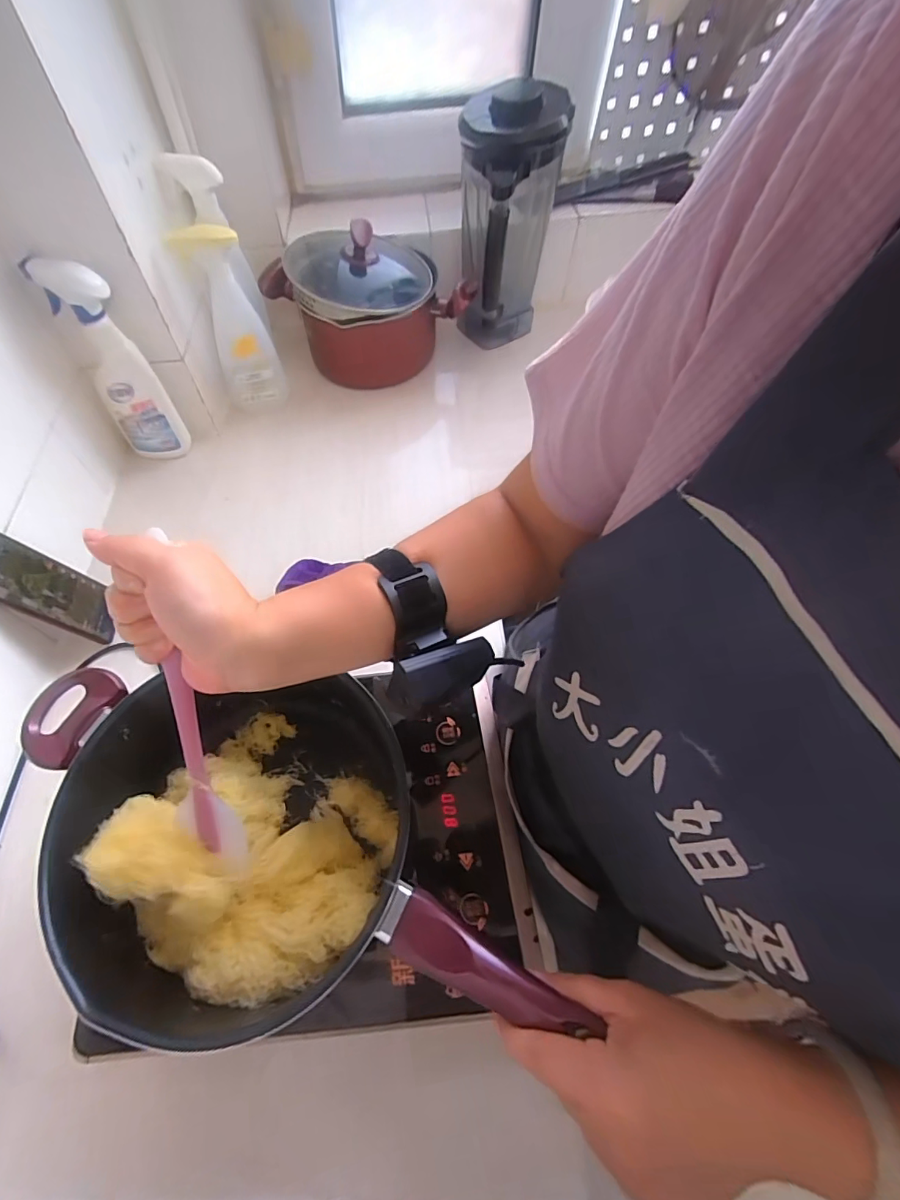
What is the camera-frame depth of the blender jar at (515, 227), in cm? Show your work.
Opposite edges: (532, 77), (479, 347)
Actual span across the line of sight ~ 42.5 cm
Apparent span = sqrt((532 - 479)**2 + (347 - 77)**2) = 275 px
Focal length ~ 480 px
Distance from the camera = focal length * actual span / apparent span = 480 * 42.5 / 275 = 74.2 cm
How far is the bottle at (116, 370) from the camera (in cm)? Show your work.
Opposite edges: (53, 259), (175, 458)
Actual span across the line of sight ~ 32.9 cm
Apparent span = sqrt((175 - 53)**2 + (458 - 259)**2) = 233 px
Distance from the camera = focal length * actual span / apparent span = 480 * 32.9 / 233 = 67.8 cm
